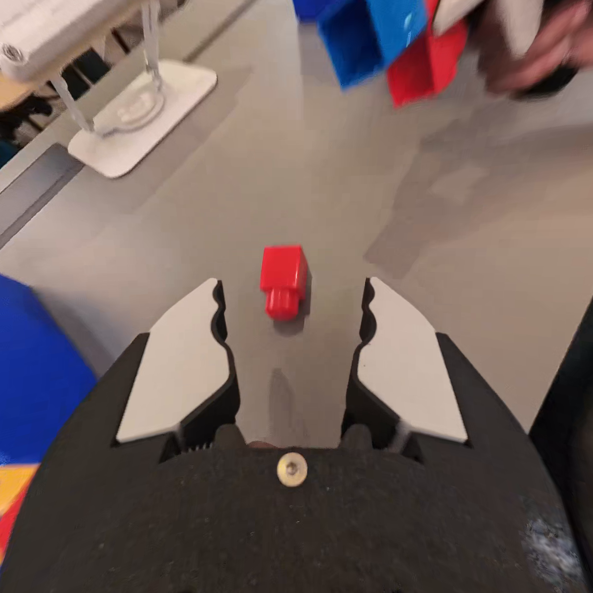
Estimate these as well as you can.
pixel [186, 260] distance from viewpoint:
0.26 meters
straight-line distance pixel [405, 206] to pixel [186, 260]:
0.22 meters
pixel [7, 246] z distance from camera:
0.34 meters
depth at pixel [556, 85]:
0.19 meters
